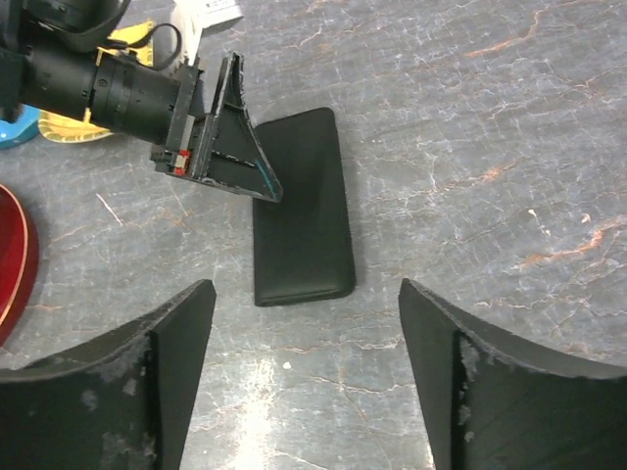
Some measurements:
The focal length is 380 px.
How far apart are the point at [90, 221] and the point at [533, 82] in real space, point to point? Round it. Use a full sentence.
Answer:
The point at [90, 221] and the point at [533, 82] are 56 cm apart.
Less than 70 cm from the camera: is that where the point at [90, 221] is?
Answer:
Yes
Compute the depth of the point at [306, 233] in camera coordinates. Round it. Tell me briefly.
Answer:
The depth at the point at [306, 233] is 39 cm.
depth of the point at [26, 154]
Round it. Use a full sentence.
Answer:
In camera coordinates, the point at [26, 154] has a depth of 56 cm.
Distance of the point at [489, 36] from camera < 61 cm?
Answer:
Yes
